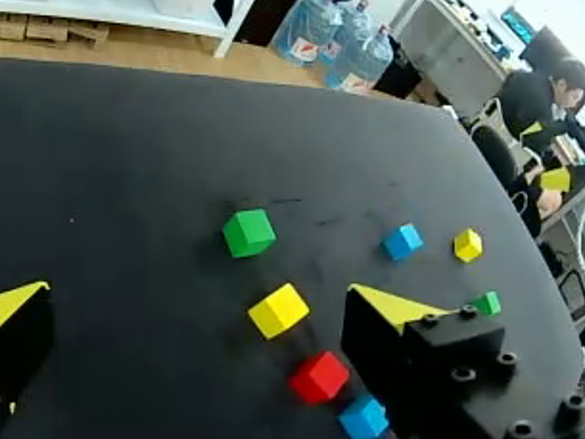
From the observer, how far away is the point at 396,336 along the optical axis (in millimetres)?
87

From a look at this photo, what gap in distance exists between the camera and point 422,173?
0.637m

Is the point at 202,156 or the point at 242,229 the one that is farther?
the point at 202,156

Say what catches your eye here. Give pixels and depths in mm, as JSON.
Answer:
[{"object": "red cube", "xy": [317, 378], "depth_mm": 296}]

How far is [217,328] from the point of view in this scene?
0.304 m

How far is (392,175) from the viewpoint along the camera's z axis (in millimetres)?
576

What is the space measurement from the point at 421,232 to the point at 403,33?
2.808 m

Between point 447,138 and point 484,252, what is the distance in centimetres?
28.3

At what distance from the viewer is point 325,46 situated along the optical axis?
6.764 feet

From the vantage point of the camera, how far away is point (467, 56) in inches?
115.84

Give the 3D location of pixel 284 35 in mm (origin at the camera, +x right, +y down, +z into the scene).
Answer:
(-13, -972, 2003)

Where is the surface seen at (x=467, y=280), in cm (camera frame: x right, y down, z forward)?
(25.6, 9.6, 54.7)

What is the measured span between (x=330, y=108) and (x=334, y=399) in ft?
1.338

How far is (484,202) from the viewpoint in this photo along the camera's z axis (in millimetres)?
737

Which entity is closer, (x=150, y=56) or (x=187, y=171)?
(x=187, y=171)

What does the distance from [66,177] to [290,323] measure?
214 millimetres

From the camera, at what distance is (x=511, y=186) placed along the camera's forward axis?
5.407 feet

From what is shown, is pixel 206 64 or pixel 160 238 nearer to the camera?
pixel 160 238
